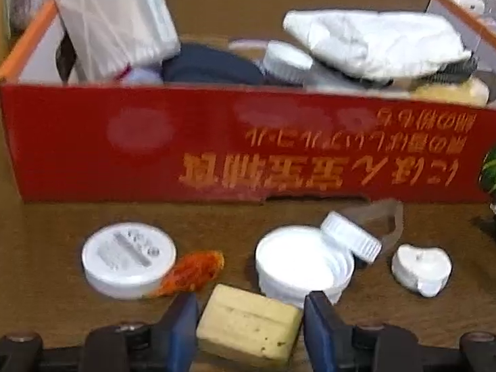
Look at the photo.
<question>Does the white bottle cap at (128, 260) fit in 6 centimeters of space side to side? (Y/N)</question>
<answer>Y</answer>
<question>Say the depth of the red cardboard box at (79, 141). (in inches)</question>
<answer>9 inches</answer>
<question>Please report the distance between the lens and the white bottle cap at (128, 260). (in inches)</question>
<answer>8 inches</answer>
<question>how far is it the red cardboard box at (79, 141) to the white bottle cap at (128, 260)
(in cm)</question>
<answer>6 centimeters</answer>
